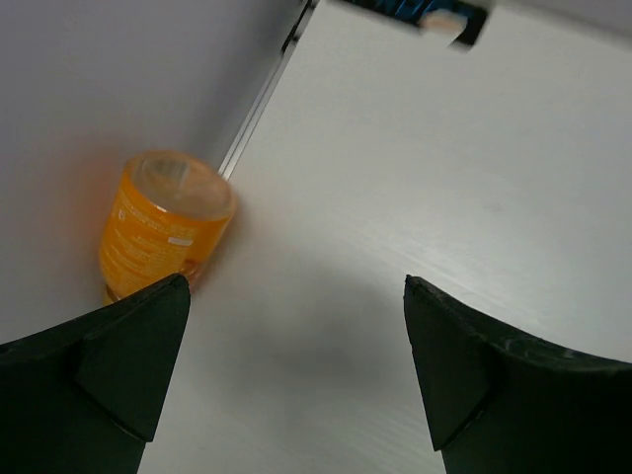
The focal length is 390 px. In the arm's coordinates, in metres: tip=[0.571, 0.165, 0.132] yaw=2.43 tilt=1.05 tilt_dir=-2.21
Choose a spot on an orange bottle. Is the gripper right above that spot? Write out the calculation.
Orange bottle: at (174, 206)
Going straight down, the gripper lands at: (323, 292)
Gap right in the image: about -0.081 m
Gap up in the image: about 0.048 m
Image right, in the arm's axes = (cos(yaw), sin(yaw)) = (cos(2.43), sin(2.43)) = (-0.757, 0.653)
Image up, in the arm's axes = (-sin(yaw), cos(yaw)) = (-0.653, -0.757)
Move = gap right * image right + gap up * image up = -0.081 * (-0.757, 0.653) + 0.048 * (-0.653, -0.757) = (0.030, -0.089) m
Goal = tip + move = (0.571, 0.165) + (0.030, -0.089) = (0.601, 0.076) m
Distance to move = sqrt(0.030^2 + (-0.089)^2) = 0.094 m
Lined up (within 0.02 m)? 0.094 >= 0.02, so no
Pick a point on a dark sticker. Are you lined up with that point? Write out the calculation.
Dark sticker: at (450, 19)
Going straight down, the gripper lands at: (323, 292)
Gap right in the image: about 0.088 m
Gap up in the image: about 0.181 m
Image right, in the arm's axes = (cos(yaw), sin(yaw)) = (cos(2.43), sin(2.43)) = (-0.757, 0.653)
Image up, in the arm's axes = (-sin(yaw), cos(yaw)) = (-0.653, -0.757)
Move = gap right * image right + gap up * image up = 0.088 * (-0.757, 0.653) + 0.181 * (-0.653, -0.757) = (-0.185, -0.080) m
Goal = tip + move = (0.571, 0.165) + (-0.185, -0.080) = (0.386, 0.085) m
Distance to move = sqrt((-0.185)^2 + (-0.080)^2) = 0.202 m
Lined up (within 0.02 m)? 0.202 >= 0.02, so no
